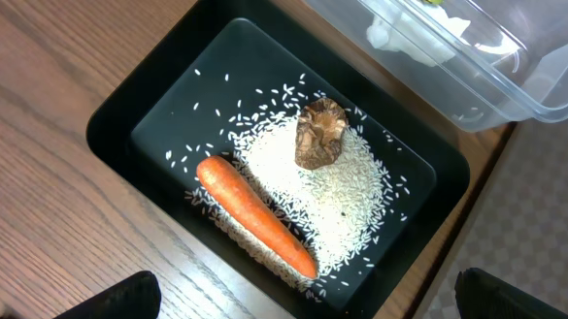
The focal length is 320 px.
**Question:** To center the black tray at [236, 39] on the gripper's axis, what sideways and vertical motion is required (centimeters)? Leave out the unit. Count right and up as positive.
**Answer:** [-6.9, 5.7]

**Question:** Do we move right or left to line up with the orange carrot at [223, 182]?
**Answer:** left

**Question:** how much further forward from fingertips to the black tray at [236, 39]
(in centimeters) Leave out the unit.
**Answer:** 25.2

**Question:** 9 centimetres forward along the gripper axis — would that still leave it short of the orange carrot?
**Answer:** Yes

